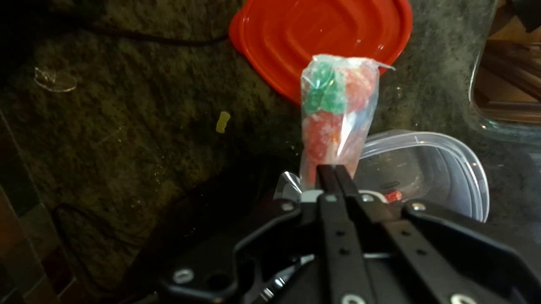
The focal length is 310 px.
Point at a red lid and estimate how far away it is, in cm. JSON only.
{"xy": [284, 31], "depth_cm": 33.0}
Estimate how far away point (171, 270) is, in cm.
8.8
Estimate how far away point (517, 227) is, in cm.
39.8
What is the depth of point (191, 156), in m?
0.444
